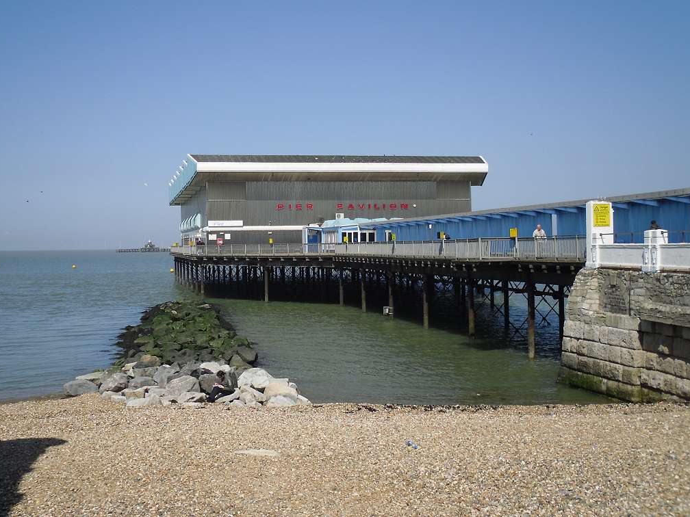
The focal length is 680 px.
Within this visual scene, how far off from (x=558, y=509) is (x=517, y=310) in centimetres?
3464

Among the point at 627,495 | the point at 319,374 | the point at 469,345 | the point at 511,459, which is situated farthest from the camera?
the point at 469,345

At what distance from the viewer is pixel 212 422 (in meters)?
13.5

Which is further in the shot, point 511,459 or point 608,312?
point 608,312

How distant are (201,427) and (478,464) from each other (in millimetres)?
5665

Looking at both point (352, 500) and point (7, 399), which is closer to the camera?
point (352, 500)

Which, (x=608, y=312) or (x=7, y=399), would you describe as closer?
(x=608, y=312)

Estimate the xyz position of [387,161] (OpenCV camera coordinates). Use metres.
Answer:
(3.92, -9.10, 62.96)

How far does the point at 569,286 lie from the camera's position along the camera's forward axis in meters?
21.7

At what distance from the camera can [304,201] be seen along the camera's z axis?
6063cm

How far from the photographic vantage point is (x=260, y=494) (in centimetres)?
920

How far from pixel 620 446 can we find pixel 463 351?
14.7m

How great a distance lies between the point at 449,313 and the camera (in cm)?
3846

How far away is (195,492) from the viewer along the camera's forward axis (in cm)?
927

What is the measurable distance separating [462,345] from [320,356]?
568 cm

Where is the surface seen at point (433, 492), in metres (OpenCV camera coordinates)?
(1.19, 3.15, 9.08)

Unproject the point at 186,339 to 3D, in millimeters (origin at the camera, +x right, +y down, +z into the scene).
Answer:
(-6556, 3355, 27944)

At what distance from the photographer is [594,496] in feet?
28.3

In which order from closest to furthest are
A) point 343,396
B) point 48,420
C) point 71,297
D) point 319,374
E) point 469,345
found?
point 48,420
point 343,396
point 319,374
point 469,345
point 71,297

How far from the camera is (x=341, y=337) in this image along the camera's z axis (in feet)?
99.4

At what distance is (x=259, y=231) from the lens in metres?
59.1

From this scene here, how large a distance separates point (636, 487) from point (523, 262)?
45.4 ft

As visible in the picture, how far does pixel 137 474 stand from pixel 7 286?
77.3 metres
